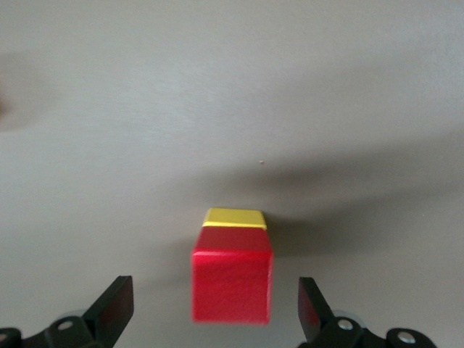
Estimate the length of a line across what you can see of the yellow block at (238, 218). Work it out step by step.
Actual size ~ 5.0 cm
Opposite edges: (205, 216), (265, 220)
Size in pixels = sqrt((265 - 205)**2 + (220 - 216)**2) = 60 px
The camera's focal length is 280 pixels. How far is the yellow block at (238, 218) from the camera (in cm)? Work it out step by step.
Depth = focal length * actual size / size in pixels = 280 * 5.0 / 60 = 23.3 cm
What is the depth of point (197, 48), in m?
0.24
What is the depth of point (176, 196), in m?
0.26
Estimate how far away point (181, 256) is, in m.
0.27
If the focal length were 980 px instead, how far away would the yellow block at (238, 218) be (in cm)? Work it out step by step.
Depth = focal length * actual size / size in pixels = 980 * 5.0 / 60 = 81.7 cm
